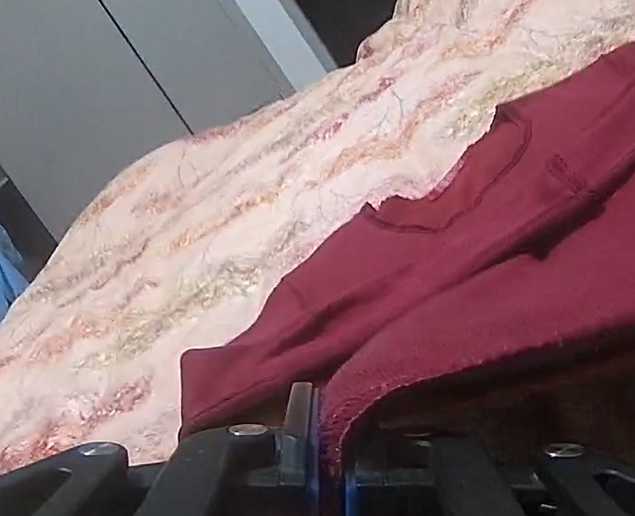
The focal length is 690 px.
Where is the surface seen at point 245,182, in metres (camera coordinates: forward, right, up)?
(1.278, -0.134, 0.140)

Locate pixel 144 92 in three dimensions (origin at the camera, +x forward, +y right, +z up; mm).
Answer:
(3043, -793, 754)

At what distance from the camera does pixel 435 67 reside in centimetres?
106.4

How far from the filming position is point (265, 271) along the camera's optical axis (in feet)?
2.446

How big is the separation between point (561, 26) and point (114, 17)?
2.580 metres

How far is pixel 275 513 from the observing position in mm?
102

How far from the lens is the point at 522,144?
576mm

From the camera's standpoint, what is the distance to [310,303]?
0.561 metres

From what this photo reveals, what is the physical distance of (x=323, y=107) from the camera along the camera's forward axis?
1.434 m

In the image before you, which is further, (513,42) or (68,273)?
(68,273)

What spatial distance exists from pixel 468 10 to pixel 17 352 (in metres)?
1.081

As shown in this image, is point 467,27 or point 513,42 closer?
point 513,42

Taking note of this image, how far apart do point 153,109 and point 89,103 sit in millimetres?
306

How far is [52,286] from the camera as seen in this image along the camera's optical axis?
1535 mm

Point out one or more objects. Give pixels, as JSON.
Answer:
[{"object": "peach floral quilt", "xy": [285, 190]}]

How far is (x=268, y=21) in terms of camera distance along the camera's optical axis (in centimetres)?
302.8

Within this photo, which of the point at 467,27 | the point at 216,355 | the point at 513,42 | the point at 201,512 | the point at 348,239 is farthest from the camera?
the point at 467,27

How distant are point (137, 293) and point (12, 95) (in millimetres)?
2447
